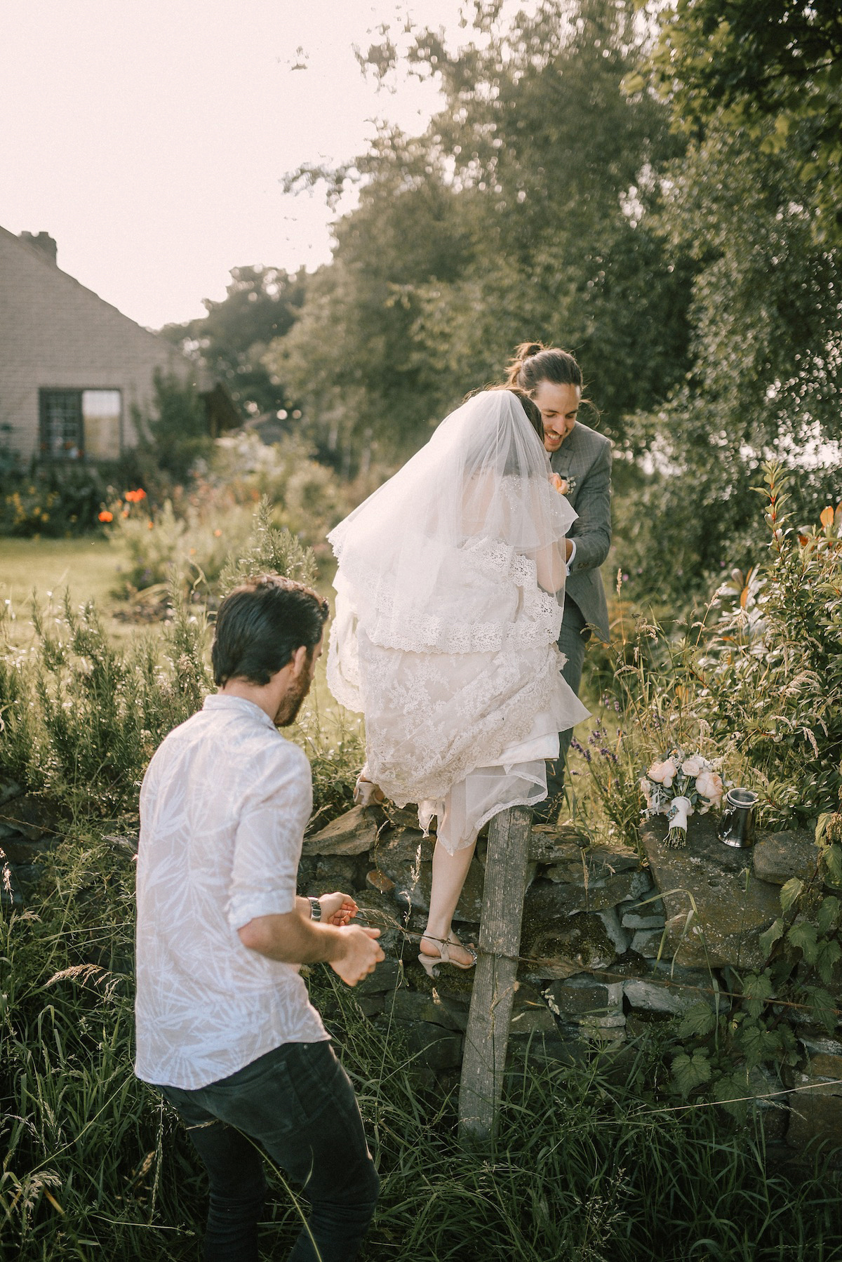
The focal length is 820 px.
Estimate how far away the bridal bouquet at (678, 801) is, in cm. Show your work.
Edge pixels: (679, 749), (679, 846)
Actual span ≈ 34.7 cm
Span in the image = 846 - 749 = 97 px
Distance from the camera = focal length · actual span / span in the image = 820 · 34.7 / 97 = 293.3 cm
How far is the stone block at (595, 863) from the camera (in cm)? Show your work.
Edge pixels: (551, 881), (631, 849)
Actual span ≈ 31.3 cm
Span in the image = √((631 - 551)² + (881 - 849)²) = 86 px
Distance from the camera = focal length · actual span / span in the image = 820 · 31.3 / 86 = 298.4 cm
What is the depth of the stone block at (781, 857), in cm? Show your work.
Edge pixels: (752, 856), (817, 856)
Actual span ≈ 21.4 cm
Span in the image = 817 - 752 = 65 px
Distance from the camera = focal length · actual span / span in the image = 820 · 21.4 / 65 = 270.0 cm
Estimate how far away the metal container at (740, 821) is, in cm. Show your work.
Edge pixels: (740, 787), (734, 847)
Actual span ≈ 21.2 cm
Span in the image = √((740 - 734)² + (847 - 787)²) = 60 px
Distance from the camera = focal length · actual span / span in the image = 820 · 21.2 / 60 = 289.7 cm
